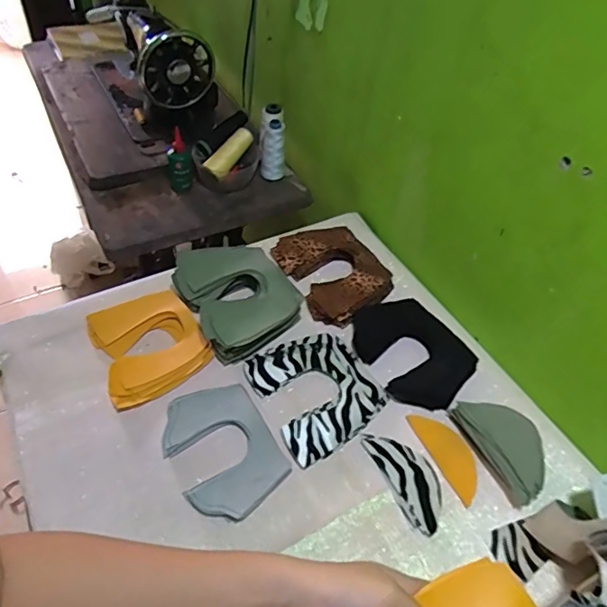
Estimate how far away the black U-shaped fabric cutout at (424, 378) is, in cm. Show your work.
Endpoints: (358, 311), (454, 398)
Actual size: about 17.6 cm
Size in the image = sqrt((454 - 358)^2 + (398 - 311)^2) = 130 px
Focal length: about 520 px
Distance from the camera = focal length * actual size / size in the image = 520 * 17.6 / 130 = 70.4 cm
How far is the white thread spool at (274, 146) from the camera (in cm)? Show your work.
Endpoints: (272, 118), (272, 181)
Actual size: about 11.7 cm
Size in the image = 181 - 118 = 63 px
Distance from the camera = focal length * actual size / size in the image = 520 * 11.7 / 63 = 96.6 cm
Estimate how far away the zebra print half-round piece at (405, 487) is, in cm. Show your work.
Endpoints: (369, 434), (430, 537)
Actual size: about 13.7 cm
Size in the image = sqrt((430 - 369)^2 + (537 - 434)^2) = 120 px
Distance from the camera = focal length * actual size / size in the image = 520 * 13.7 / 120 = 59.4 cm
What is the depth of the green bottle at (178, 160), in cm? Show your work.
Endpoints: (177, 126), (181, 193)
Actual size: about 12.1 cm
Size in the image = sqrt((181 - 177)^2 + (193 - 126)^2) = 67 px
Distance from the camera = focal length * actual size / size in the image = 520 * 12.1 / 67 = 93.9 cm
